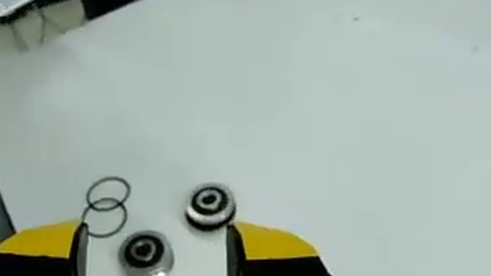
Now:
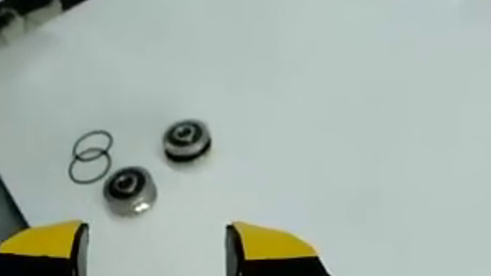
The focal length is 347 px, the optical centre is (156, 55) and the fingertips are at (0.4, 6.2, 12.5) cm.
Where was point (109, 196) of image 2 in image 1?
[124, 261]
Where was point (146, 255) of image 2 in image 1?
out of view
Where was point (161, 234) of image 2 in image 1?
out of view
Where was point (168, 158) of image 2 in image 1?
[189, 224]
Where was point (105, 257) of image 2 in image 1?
out of view
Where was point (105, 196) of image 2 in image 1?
[120, 260]
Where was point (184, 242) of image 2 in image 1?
out of view
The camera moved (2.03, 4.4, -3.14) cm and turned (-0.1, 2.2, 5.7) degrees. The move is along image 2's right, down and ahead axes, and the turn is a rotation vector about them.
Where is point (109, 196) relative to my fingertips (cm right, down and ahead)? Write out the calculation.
Same point in image 1: (124, 261)
Lens distortion: too large to triangulate
Depth by eye ≈ 25.9 cm
Right of the camera ≈ -3.8 cm
Down from the camera ≈ 11.2 cm
From the fingertips = (right, down, depth) − fingertips = (-3.8, 11.2, 25.9) − (0.4, 6.2, 12.5) = (-4.2, 5.0, 13.4) cm
Would closing now pinch that exact spot? no
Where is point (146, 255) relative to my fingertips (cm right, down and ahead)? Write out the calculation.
Same point in image 1: out of view, so can't triangulate
Depth by eye ≈ 22.2 cm
Right of the camera ≈ -0.7 cm
Down from the camera ≈ 14.4 cm
From the fingertips = (right, down, depth) − fingertips = (-0.7, 14.4, 22.2) − (0.4, 6.2, 12.5) = (-1.1, 8.2, 9.7) cm
Would closing now pinch that exact spot? no
